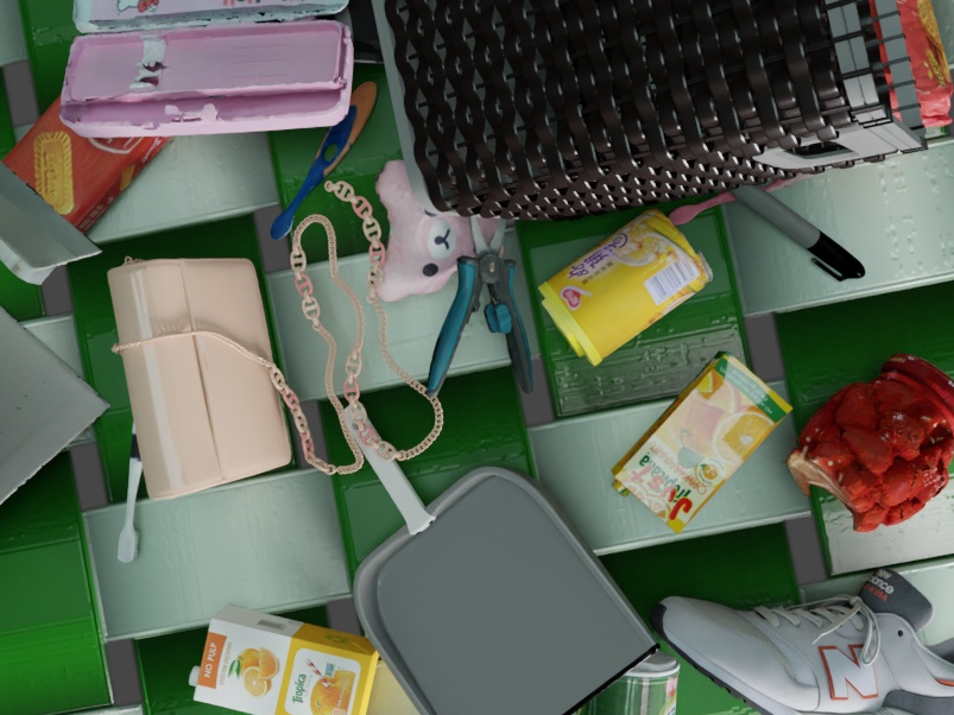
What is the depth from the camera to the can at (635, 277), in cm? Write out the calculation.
Edge pixels: (559, 332), (688, 241)
Actual span parallel to the image plane ≈ 10.8 cm
Apparent span = √((688 − 559)² + (332 − 241)²) = 158 px
Focal length ≈ 1090 px
Depth = focal length × actual span / apparent span = 1090 × 10.8 / 158 = 74.5 cm
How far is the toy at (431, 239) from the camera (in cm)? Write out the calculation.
Edge pixels: (394, 159), (394, 302)
Actual span parallel to the image plane ≈ 10.0 cm
Apparent span = 302 − 159 = 143 px
Depth = focal length × actual span / apparent span = 1090 × 10.0 / 143 = 76.2 cm
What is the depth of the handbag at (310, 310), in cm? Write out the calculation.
Edge pixels: (121, 357), (347, 182)
Actual span parallel to the image plane ≈ 18.8 cm
Apparent span = √((347 − 121)² + (357 − 182)²) = 286 px
Depth = focal length × actual span / apparent span = 1090 × 18.8 / 286 = 71.7 cm
